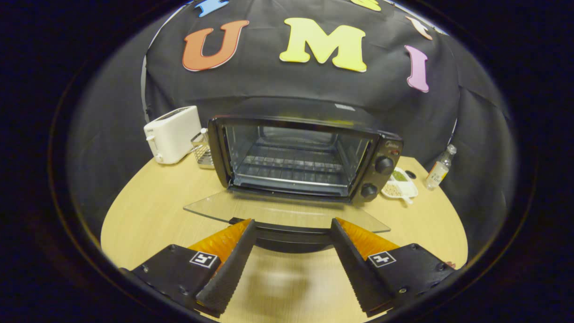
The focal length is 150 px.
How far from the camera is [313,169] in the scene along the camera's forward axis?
1.204 feet

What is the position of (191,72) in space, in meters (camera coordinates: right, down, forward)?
(-0.442, -0.462, 0.454)

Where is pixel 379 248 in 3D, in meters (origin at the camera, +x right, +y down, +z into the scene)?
(0.064, 0.070, 0.074)

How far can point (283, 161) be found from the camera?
38.6 centimetres

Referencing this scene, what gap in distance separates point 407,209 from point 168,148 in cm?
75.2

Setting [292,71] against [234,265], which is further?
[292,71]

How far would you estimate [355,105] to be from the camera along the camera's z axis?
55.7cm

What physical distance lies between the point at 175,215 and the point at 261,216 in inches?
8.24

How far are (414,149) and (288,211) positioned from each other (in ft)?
2.732

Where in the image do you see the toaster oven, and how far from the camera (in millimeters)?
[304,154], 426 millimeters

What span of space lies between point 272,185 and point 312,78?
1.637 feet

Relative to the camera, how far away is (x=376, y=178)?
252 millimetres

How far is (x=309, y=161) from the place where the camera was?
0.395 metres

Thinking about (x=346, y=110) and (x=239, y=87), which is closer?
(x=346, y=110)

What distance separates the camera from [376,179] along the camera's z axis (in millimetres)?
252

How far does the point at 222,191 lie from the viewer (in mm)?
342

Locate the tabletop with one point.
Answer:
(145, 217)

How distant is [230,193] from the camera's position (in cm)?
34.0

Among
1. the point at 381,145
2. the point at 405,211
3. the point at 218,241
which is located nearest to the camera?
the point at 218,241
